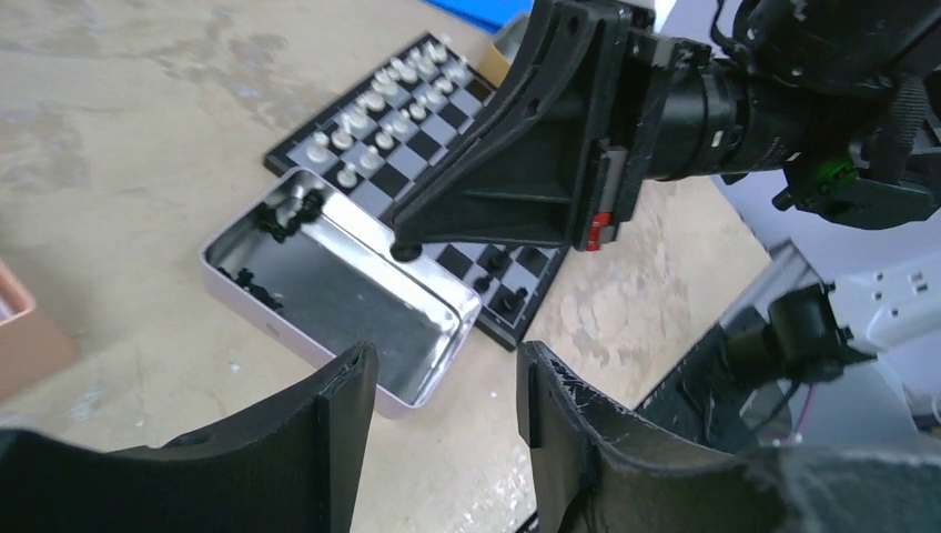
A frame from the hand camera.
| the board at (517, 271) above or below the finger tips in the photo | Above |
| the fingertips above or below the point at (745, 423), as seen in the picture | Above |
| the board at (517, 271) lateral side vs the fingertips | Right |
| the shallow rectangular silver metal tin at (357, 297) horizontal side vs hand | Left |
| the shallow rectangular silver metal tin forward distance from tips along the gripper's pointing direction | 7.0 inches |
